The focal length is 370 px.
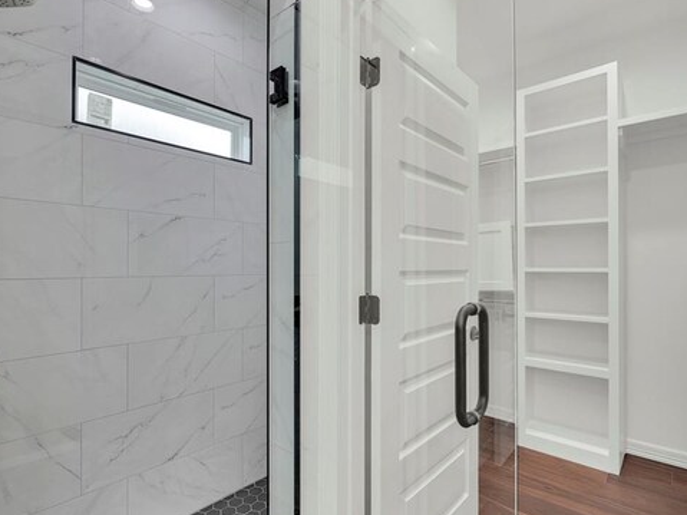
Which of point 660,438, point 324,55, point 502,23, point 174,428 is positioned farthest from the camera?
point 660,438

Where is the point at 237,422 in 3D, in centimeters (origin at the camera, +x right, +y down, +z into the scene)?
(-59, 90, 198)

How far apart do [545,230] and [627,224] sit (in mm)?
420

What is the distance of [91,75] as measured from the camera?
1.53m

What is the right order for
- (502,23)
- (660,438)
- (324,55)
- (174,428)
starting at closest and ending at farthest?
(324,55), (502,23), (174,428), (660,438)

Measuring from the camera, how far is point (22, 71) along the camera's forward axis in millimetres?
1334

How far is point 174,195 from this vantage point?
177 cm

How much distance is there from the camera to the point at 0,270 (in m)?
1.28

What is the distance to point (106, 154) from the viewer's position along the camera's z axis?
1555 millimetres

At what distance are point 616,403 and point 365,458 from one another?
1.69m

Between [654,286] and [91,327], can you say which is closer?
[91,327]

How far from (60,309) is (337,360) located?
1.14 metres

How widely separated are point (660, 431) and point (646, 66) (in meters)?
2.03

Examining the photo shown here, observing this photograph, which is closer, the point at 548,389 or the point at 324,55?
the point at 324,55

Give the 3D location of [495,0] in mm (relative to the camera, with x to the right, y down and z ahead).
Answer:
(556, -946, 1379)

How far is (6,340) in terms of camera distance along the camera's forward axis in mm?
1282

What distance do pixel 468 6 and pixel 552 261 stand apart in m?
1.68

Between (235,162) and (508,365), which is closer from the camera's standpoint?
(508,365)

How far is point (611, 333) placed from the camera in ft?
6.84

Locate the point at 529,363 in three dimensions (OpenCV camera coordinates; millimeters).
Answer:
(1189, 682, 2372)

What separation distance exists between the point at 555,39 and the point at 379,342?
209 cm

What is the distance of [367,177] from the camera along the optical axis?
3.83ft

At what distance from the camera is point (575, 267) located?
2.33 metres
